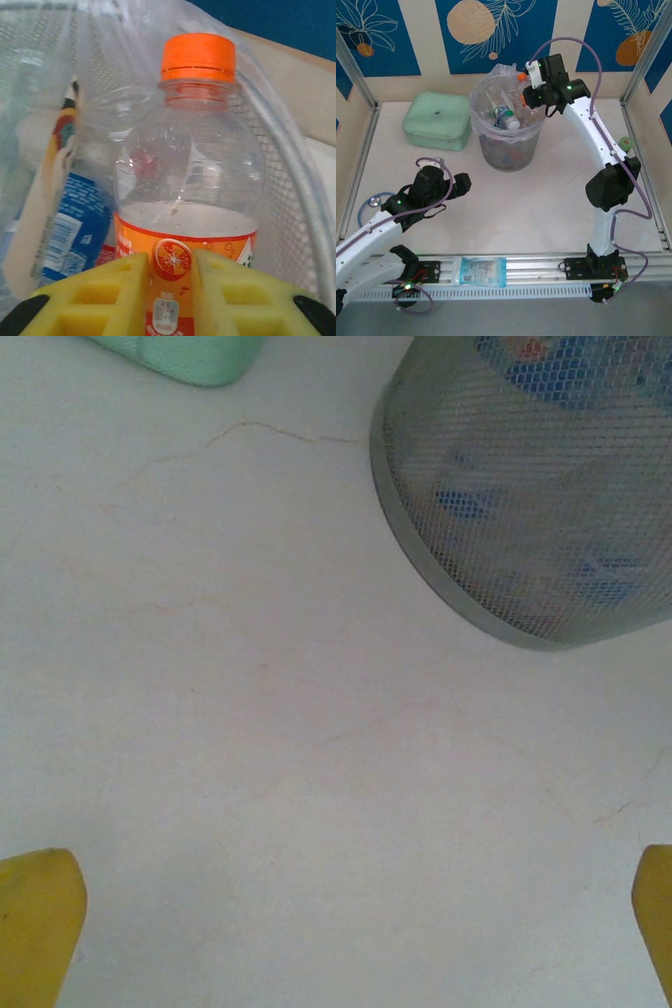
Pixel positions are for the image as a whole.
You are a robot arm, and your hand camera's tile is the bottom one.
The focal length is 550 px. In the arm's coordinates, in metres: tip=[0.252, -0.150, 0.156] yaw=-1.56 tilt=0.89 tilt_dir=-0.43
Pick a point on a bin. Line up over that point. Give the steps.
Bin: at (573, 518)
Where the gripper would land: (189, 867)
Error right in the image ≈ 0.125 m
Error up in the image ≈ 0.136 m
Image right, in the arm's axes = (cos(yaw), sin(yaw)) = (cos(-1.56), sin(-1.56)) = (0.011, -1.000)
Image up, in the arm's axes = (-sin(yaw), cos(yaw)) = (1.000, 0.011)
Move = error right × image right + error up × image up = 0.125 × (0.011, -1.000) + 0.136 × (1.000, 0.011) = (0.137, -0.124) m
New position = tip + move = (0.252, -0.150) + (0.137, -0.124) = (0.389, -0.274) m
Distance to move = √(0.137² + (-0.124)²) = 0.185 m
Lined up already (within 0.02 m)? 0.185 ≥ 0.02, so no
